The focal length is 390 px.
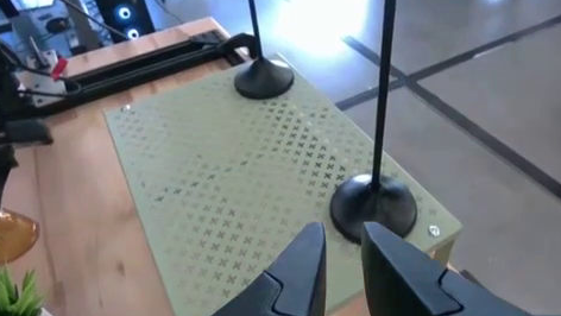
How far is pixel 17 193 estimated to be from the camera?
0.565 m

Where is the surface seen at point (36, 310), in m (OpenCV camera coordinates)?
(-0.204, 0.128, 0.336)

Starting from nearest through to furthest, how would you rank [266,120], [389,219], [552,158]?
1. [389,219]
2. [266,120]
3. [552,158]

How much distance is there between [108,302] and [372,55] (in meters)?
2.150

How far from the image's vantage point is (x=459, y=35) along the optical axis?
7.766ft

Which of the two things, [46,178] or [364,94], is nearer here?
[46,178]

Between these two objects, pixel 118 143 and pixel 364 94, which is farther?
pixel 364 94

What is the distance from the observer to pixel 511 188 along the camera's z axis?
147.4 centimetres

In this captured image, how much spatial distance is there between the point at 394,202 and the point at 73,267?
381 mm

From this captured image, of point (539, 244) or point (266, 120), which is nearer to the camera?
point (266, 120)

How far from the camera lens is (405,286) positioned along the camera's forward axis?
0.068 m

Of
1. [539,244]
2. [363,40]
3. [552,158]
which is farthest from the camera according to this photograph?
[363,40]

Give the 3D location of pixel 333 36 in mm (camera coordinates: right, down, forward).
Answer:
(342, -773, 2501)

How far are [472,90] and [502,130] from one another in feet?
1.044

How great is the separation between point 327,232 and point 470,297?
234 mm

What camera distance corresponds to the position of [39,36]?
2468 millimetres

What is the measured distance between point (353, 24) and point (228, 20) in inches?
34.25

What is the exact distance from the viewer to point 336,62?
2.271 meters

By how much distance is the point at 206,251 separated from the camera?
0.293 m

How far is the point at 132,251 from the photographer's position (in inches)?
18.45

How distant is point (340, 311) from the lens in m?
0.383

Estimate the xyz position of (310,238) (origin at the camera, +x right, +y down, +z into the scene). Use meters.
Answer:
(0.007, 0.019, 0.093)

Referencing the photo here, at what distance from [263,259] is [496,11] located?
2.887 metres
